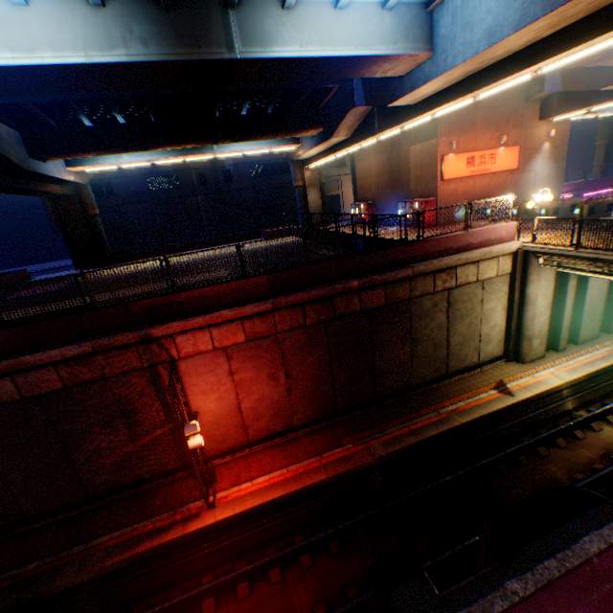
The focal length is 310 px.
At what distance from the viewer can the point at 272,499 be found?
35.2 ft

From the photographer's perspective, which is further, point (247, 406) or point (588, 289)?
point (588, 289)

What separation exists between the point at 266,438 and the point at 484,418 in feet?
30.7

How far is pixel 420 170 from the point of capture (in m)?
22.7

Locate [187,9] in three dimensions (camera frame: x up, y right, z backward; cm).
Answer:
(852, -342, -878)

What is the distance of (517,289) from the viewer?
14.9 meters

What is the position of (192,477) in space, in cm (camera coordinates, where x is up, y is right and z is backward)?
(-672, -446, -1205)

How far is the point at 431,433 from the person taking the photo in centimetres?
1242

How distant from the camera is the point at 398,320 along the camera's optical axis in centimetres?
1359

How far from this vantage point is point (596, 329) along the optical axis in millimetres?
16922

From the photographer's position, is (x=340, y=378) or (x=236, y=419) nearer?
(x=236, y=419)

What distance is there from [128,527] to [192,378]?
17.2 feet

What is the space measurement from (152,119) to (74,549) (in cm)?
2058

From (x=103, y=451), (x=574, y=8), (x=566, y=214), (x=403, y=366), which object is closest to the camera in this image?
(x=574, y=8)

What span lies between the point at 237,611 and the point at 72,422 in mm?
7882

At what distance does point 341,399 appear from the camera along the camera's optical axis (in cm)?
1381

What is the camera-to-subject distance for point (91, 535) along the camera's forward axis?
10344 millimetres

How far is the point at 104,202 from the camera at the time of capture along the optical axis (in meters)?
36.2

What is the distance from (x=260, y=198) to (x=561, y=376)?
3769cm

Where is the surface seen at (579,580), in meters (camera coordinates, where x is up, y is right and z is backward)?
(-1.77, 1.76, -1.97)

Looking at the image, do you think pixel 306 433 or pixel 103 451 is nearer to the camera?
pixel 103 451

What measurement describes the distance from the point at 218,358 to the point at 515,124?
26003 mm

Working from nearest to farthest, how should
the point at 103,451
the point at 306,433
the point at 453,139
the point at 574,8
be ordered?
the point at 574,8, the point at 103,451, the point at 306,433, the point at 453,139
